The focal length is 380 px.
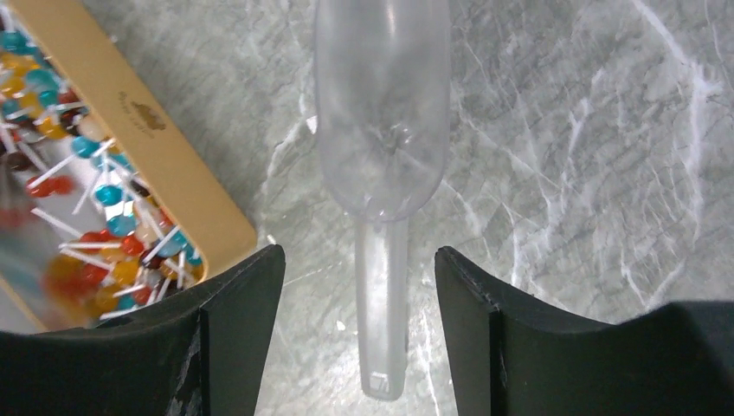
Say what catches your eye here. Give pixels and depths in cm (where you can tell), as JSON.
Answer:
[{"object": "clear scoop", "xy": [383, 130]}, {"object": "yellow box", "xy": [130, 130], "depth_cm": 18.9}]

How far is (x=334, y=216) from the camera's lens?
219 millimetres

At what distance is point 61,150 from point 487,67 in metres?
0.27

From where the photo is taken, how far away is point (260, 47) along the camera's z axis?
8.25 inches

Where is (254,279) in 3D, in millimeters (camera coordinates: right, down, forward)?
(-37, 22, 115)

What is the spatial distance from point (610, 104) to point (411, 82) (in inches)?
3.90

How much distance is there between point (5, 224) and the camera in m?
0.22

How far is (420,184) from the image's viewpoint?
0.643 feet

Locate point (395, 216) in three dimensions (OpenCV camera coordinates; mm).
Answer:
(12, 5, 201)

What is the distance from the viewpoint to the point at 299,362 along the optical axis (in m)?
0.24

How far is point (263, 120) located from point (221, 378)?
158 millimetres

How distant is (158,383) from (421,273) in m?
0.17

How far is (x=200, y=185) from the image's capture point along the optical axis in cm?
21.0

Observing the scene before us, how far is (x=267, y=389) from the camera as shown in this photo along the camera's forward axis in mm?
248

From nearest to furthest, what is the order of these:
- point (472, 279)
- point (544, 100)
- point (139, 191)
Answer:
point (472, 279) < point (544, 100) < point (139, 191)

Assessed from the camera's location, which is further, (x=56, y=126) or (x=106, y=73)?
(x=56, y=126)

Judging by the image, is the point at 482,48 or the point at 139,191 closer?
the point at 482,48

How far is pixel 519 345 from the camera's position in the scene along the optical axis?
0.07 m
